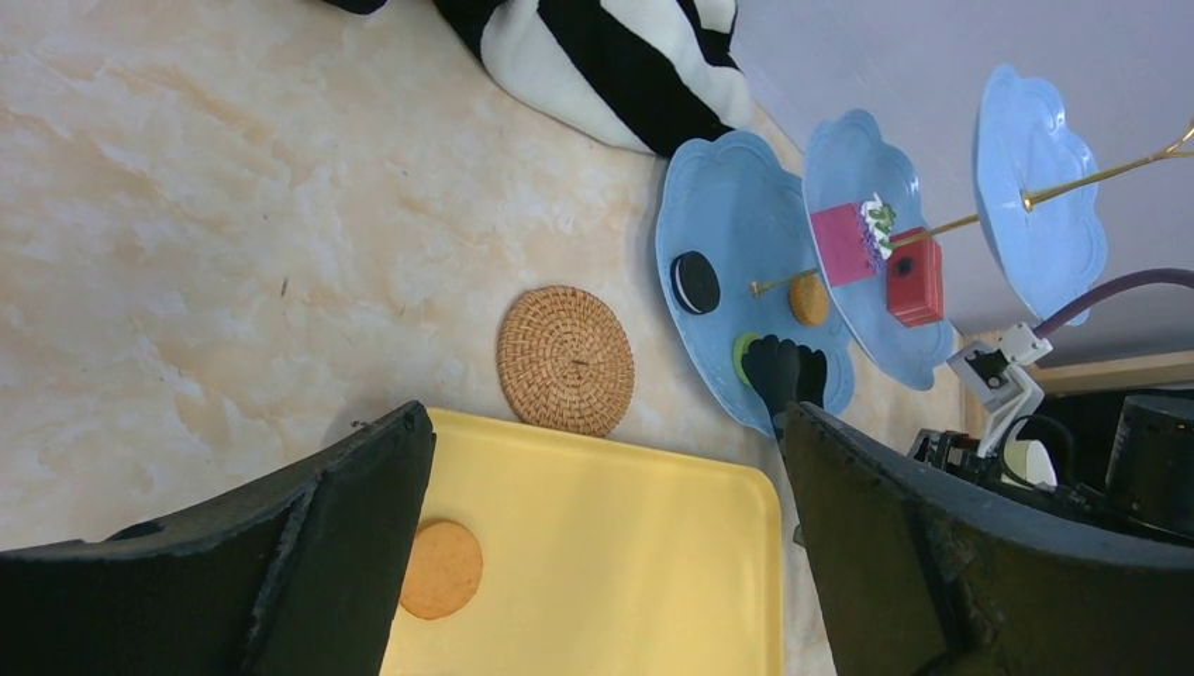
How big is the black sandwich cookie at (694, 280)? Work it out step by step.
Real size ≈ 4.6 cm
Edge pixels: (688, 253), (703, 314)
Apparent size = √((703 − 688)² + (314 − 253)²) = 63 px
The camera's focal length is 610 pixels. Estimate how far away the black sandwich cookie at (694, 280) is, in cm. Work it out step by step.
Depth = focal length × real size / apparent size = 610 × 4.6 / 63 = 44.5 cm
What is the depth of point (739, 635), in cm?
40.9
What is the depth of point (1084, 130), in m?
0.56
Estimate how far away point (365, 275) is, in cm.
30.3
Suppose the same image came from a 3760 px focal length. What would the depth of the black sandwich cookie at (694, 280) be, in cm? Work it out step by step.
Depth = focal length × real size / apparent size = 3760 × 4.6 / 63 = 274.5 cm
